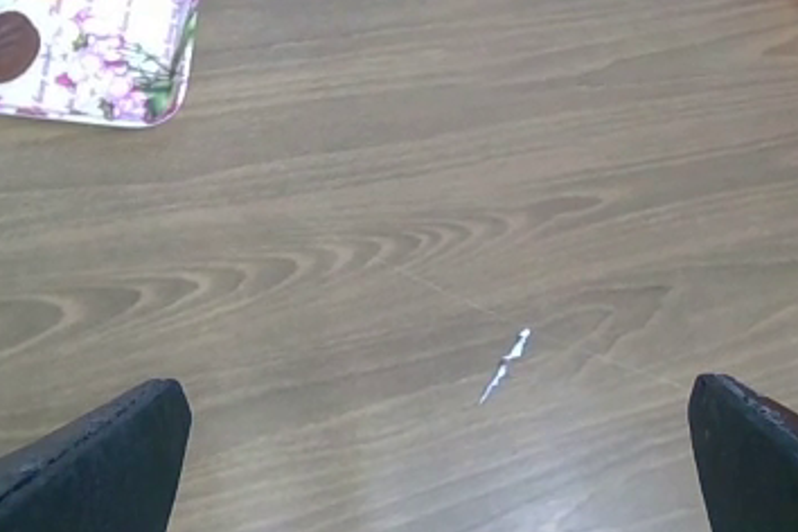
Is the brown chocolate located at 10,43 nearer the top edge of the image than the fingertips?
Yes.
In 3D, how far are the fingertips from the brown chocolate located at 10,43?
Around 37.9 cm.
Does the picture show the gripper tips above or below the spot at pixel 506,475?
Above.
